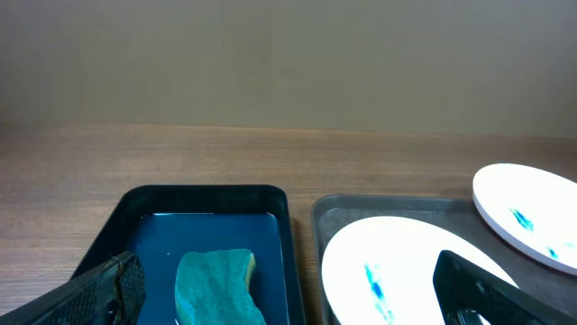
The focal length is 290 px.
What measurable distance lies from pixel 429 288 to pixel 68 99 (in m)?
0.67

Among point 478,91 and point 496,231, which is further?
point 478,91

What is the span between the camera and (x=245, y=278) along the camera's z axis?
0.25 m

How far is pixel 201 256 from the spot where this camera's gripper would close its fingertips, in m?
0.20

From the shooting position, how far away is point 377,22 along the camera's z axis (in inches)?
20.64

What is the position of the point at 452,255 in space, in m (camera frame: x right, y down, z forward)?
(0.049, 0.027, 0.087)

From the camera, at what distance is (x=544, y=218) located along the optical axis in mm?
383

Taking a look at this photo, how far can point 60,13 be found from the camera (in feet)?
1.57

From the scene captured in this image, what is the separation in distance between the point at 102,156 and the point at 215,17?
30.0 cm

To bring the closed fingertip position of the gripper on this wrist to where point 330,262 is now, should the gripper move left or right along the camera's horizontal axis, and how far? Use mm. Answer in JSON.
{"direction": "right", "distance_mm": 41}

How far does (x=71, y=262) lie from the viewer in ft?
0.96

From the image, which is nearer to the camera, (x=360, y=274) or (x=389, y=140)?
(x=360, y=274)

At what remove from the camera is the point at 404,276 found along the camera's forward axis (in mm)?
302

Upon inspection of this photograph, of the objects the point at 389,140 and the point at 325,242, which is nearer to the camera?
the point at 325,242

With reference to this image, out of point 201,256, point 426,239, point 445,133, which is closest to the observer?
point 201,256

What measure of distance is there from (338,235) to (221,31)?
1.326 feet

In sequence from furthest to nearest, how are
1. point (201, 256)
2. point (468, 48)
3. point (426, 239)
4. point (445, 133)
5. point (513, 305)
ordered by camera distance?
point (445, 133), point (468, 48), point (426, 239), point (201, 256), point (513, 305)

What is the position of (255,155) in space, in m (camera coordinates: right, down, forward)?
(-0.059, -0.014, 0.511)

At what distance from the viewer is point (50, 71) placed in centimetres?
52.3

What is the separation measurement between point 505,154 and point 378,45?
33.6cm

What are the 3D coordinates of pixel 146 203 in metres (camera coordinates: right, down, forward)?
(-0.170, 0.048, 0.347)

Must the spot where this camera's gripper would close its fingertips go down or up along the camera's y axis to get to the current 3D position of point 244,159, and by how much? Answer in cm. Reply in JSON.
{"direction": "up", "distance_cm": 4.1}

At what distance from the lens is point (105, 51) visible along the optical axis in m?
0.51

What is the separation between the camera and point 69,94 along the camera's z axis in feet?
1.79

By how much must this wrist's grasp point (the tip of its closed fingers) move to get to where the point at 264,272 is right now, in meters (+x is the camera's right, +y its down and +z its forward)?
(-0.024, 0.076, 0.199)

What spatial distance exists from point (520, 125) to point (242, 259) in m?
0.71

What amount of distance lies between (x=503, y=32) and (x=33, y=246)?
796mm
